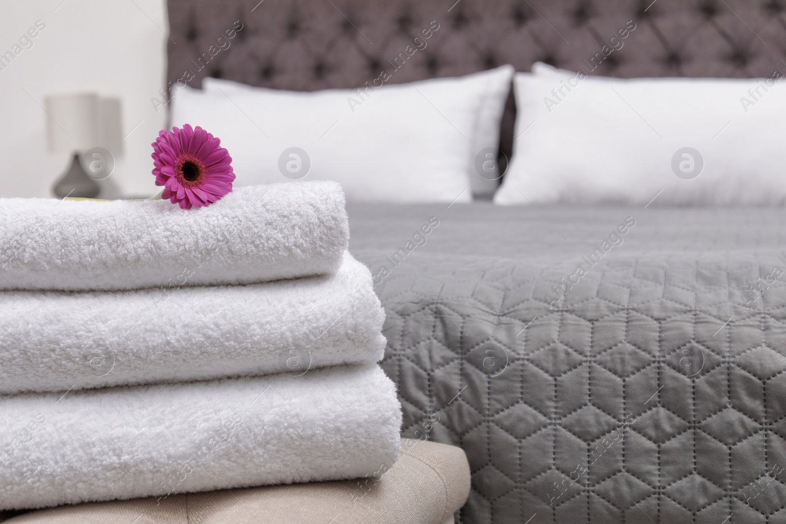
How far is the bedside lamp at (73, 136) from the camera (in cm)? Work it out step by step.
Endpoints: (71, 94), (75, 197)
Actual span ≈ 29.8 cm
Span in pixels = sqrt((75 - 71)^2 + (197 - 94)^2) = 103 px
Focal length ≈ 670 px
Depth = focal length * actual span / span in pixels = 670 * 29.8 / 103 = 193.8 cm
